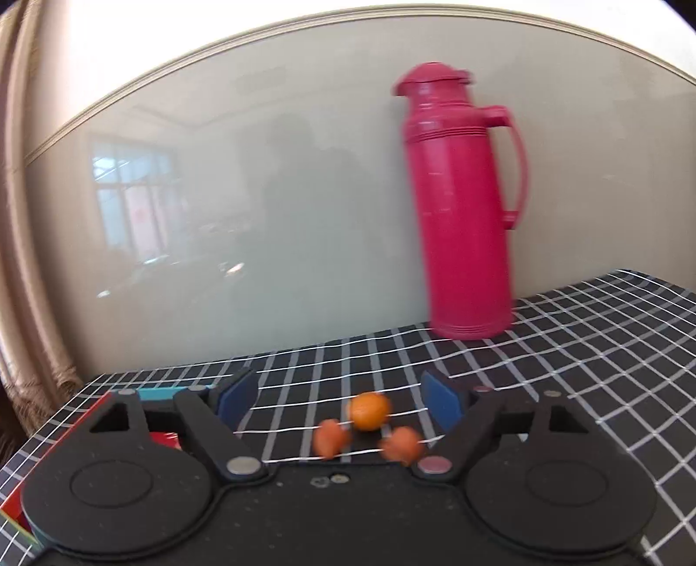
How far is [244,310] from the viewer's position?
543mm

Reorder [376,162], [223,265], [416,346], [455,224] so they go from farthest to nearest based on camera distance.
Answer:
[223,265], [376,162], [416,346], [455,224]

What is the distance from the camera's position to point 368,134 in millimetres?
466

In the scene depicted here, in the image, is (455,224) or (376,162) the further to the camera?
(376,162)

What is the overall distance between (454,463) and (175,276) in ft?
1.887

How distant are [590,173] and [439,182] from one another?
0.383 meters

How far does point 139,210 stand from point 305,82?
1.212ft

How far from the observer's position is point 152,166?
1.565 ft

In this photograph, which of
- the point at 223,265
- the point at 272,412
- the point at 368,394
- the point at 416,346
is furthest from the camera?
the point at 223,265

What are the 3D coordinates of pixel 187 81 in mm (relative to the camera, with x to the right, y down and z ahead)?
(-274, -382, 435)

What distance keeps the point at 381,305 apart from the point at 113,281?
52.5 cm

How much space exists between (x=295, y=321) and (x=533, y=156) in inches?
20.42

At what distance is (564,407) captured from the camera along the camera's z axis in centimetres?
7.3

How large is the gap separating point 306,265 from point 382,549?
0.497 metres

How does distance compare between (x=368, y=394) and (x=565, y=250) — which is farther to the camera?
(x=565, y=250)

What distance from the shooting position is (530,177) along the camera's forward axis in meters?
0.473

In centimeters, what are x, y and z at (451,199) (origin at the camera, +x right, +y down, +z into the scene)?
(14.1, -12.4, 38.5)

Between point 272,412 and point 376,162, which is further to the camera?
point 376,162

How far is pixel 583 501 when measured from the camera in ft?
0.121

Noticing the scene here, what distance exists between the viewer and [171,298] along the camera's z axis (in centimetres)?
53.9

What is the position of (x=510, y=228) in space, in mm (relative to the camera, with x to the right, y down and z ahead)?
(231, -92, 392)

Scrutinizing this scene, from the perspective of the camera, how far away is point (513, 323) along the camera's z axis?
430 mm

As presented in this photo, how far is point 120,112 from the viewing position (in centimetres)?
44.3
